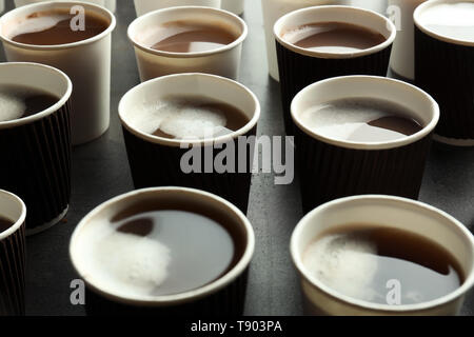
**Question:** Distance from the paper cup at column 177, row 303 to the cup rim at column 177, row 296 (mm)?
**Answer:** roughly 3mm

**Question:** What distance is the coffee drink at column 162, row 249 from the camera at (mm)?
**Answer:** roughly 531mm

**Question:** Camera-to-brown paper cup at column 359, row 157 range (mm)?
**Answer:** roughly 576mm

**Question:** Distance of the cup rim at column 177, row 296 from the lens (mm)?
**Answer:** roughly 475mm

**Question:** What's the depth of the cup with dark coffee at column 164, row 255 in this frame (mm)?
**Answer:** roughly 526mm

